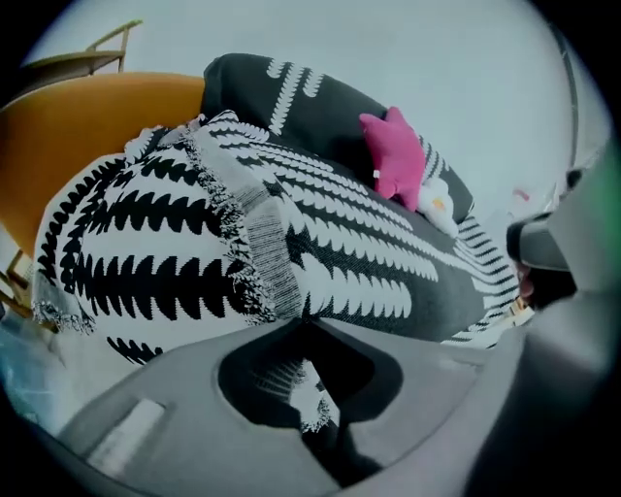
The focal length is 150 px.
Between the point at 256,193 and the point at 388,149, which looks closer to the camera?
the point at 256,193

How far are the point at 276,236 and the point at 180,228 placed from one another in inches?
3.29

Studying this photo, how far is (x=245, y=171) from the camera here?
144 mm

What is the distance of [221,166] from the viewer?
0.483ft

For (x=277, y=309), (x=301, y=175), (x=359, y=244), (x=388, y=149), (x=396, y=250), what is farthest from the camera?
(x=388, y=149)

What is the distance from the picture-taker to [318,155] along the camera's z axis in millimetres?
480

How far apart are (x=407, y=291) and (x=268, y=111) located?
595 millimetres

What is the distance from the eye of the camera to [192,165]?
143 mm

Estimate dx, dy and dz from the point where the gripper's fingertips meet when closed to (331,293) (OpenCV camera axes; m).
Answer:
(0.012, -0.008, 0.022)

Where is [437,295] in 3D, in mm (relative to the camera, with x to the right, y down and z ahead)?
(222, 88, 201)

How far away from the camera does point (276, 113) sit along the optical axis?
1.228ft

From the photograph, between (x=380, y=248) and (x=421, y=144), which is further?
(x=421, y=144)

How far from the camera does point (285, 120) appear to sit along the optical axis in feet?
1.297

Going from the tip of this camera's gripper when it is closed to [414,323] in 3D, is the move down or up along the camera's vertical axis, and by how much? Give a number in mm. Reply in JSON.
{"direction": "down", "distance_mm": 50}

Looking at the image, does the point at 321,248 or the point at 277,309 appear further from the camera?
the point at 321,248

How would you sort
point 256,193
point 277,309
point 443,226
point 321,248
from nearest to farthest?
point 277,309
point 256,193
point 321,248
point 443,226

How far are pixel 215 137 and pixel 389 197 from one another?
45.5 cm

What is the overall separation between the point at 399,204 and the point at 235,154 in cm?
49.7

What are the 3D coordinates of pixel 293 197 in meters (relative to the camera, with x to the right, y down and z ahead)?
(-0.022, -0.065, 0.194)

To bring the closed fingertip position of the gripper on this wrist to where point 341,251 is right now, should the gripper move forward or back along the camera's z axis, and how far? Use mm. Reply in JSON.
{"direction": "forward", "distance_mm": 55}

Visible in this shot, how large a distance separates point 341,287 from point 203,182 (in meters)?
0.186

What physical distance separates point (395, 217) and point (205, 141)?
39.6 centimetres

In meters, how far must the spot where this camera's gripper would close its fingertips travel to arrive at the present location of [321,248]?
0.067

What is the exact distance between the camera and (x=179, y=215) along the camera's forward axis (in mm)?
105

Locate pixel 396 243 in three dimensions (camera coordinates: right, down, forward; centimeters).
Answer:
(14.8, -0.4, 23.0)

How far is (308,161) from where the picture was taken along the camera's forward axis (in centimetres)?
34.1

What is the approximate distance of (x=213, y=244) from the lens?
10.8cm
